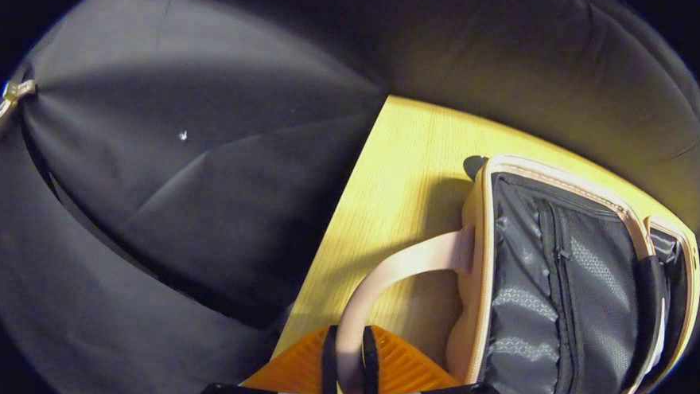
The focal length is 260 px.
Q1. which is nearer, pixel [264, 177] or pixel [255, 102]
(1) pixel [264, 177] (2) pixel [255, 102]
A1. 2

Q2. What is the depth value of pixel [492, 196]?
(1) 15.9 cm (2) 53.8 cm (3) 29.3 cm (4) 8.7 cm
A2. 1

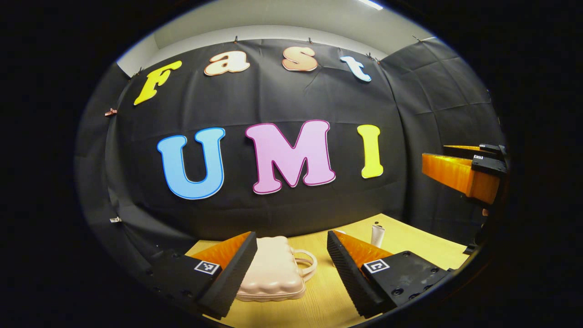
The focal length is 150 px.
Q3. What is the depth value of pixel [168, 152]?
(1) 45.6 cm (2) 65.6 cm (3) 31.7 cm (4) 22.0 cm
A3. 1

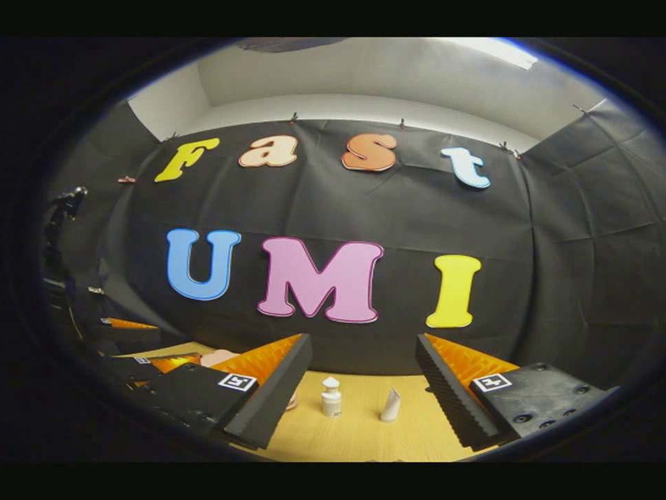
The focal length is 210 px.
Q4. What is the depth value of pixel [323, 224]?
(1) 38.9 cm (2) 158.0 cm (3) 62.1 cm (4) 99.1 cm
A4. 3

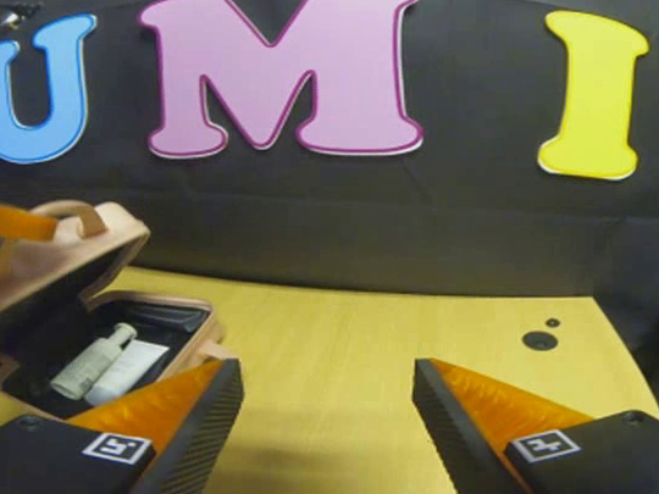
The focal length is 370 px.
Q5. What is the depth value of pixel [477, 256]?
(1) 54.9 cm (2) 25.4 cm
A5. 1

